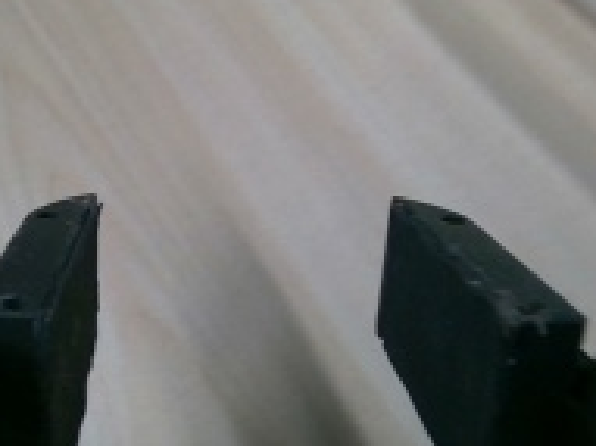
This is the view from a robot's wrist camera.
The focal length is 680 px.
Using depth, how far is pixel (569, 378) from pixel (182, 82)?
~128 mm

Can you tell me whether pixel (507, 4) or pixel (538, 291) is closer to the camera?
pixel (538, 291)

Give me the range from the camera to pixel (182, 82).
~176 mm

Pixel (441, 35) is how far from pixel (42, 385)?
~142 mm

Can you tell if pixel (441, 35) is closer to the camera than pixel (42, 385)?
no

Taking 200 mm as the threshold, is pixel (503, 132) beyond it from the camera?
no

